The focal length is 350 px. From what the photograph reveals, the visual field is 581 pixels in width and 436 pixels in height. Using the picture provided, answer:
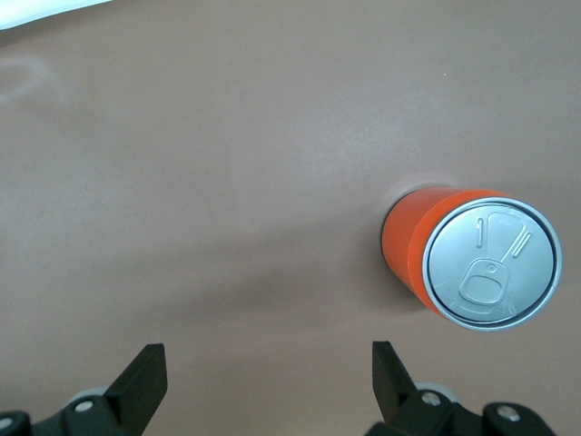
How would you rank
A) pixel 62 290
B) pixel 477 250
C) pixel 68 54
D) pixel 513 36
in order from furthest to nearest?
pixel 62 290
pixel 68 54
pixel 513 36
pixel 477 250

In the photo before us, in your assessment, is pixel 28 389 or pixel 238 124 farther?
pixel 28 389

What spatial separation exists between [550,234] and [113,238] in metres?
0.685

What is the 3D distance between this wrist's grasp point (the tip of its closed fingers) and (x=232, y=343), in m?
0.543

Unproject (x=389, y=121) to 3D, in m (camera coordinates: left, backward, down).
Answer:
(-0.167, -0.603, -0.169)

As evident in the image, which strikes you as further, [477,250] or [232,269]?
[232,269]

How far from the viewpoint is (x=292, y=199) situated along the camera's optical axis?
2.061 feet

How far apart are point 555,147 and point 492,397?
0.465 m

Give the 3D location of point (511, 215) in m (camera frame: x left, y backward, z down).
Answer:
(-0.260, -0.415, -0.004)

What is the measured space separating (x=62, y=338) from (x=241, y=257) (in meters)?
0.395

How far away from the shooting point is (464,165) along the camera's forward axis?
0.606 m

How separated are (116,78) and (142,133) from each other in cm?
10.7

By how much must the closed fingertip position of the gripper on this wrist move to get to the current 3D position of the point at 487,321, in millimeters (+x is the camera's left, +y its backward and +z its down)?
(-253, -271, 67)

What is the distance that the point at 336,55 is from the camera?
59.6 centimetres

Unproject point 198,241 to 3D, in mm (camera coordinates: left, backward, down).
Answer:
(174, -646, 40)

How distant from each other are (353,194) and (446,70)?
0.852ft

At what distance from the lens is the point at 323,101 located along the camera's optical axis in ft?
1.986

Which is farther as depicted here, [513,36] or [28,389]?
[28,389]

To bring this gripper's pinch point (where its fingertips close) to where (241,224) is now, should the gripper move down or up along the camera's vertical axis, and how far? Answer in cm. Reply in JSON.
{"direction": "up", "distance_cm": 5.0}

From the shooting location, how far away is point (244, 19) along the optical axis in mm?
597

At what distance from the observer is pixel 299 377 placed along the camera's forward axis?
0.667m

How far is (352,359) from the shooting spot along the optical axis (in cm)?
65.8

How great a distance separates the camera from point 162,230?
25.50 inches

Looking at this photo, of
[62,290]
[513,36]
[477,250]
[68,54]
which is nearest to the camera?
[477,250]

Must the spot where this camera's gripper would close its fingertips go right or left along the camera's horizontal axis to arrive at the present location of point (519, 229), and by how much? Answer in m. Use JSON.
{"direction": "right", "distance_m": 0.281}

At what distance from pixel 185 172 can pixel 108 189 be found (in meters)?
0.150

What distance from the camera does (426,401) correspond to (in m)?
0.103
